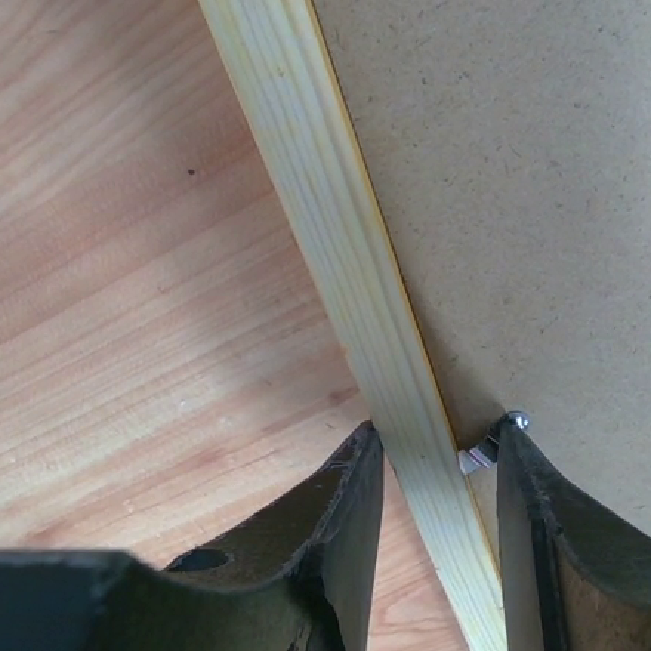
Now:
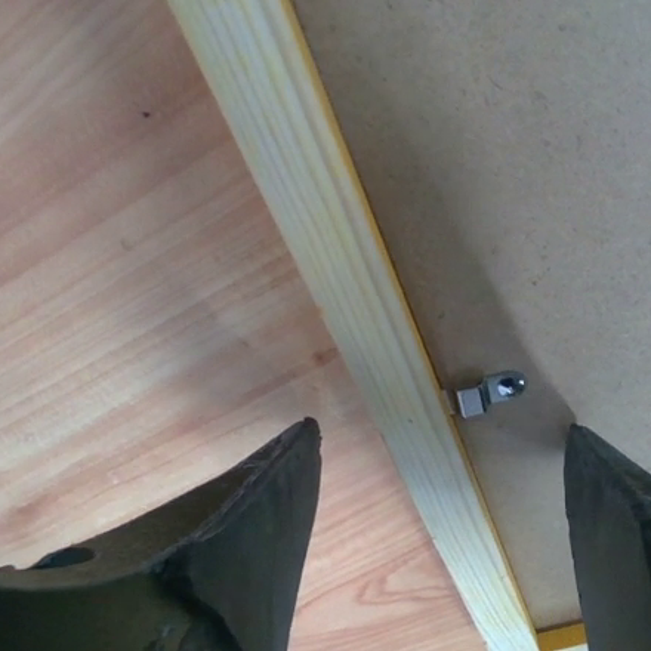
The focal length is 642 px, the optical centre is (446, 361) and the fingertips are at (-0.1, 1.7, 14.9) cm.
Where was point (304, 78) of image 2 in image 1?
[343, 140]
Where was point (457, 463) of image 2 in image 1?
[463, 497]
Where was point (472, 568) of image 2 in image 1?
[472, 599]
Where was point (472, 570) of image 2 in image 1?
[472, 601]
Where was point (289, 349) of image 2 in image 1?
[308, 388]
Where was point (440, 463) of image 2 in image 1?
[447, 496]
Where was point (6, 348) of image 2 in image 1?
[39, 380]
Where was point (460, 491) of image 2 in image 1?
[465, 523]
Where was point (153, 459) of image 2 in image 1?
[169, 489]
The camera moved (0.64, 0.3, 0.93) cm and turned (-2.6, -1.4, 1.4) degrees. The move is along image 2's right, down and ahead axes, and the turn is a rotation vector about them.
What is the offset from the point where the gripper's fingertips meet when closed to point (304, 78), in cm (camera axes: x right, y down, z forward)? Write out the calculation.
Match in image 1: (343, 140)
Lens distortion: small
With the camera's turn undone = (343, 140) rotated by (2.6, 1.4, -1.4) degrees = (352, 110)
Disparity in x = 352 - 304 = 48 px
Pixels from centre = 352 - 446 = -94 px
Depth = (focal length * move right - pixels from centre * move ahead) / disparity = (642 * 0.64 - (-94) * 0.93) / 48 = (410.88 - (-87.42)) / 48 = 498.3 / 48 = 10.4 cm
Right of the camera = (x - centre x) * depth / focal length = (304 - 446) * 10.4 / 642 = -2.3 cm
Down from the camera = (y - centre y) * depth / focal length = (78 - 361) * 10.4 / 642 = -4.6 cm
From the fingertips = (right, down, depth) - fingertips = (-2.3, -4.6, 10.4) - (-0.1, 1.7, 14.9) = (-2.2, -6.3, -4.5) cm
Between the fingers? no
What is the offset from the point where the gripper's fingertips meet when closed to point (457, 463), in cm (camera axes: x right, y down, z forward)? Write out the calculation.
Match in image 1: (463, 497)
Lens distortion: small
With the camera's turn undone = (463, 497) rotated by (2.6, 1.4, -1.4) degrees = (481, 466)
Disparity in x = 481 - 457 = 24 px
Pixels from centre = 481 - 446 = 35 px
Depth = (focal length * move right - pixels from centre * move ahead) / disparity = (642 * 0.64 - 35 * 0.93) / 24 = (410.88 - 32.55) / 24 = 378.33 / 24 = 15.8 cm
Right of the camera = (x - centre x) * depth / focal length = (457 - 446) * 15.8 / 642 = 0.3 cm
Down from the camera = (y - centre y) * depth / focal length = (463 - 361) * 15.8 / 642 = 2.5 cm
From the fingertips = (right, down, depth) - fingertips = (0.3, 2.5, 15.8) - (-0.1, 1.7, 14.9) = (0.4, 0.8, 0.9) cm
Between the fingers? maybe
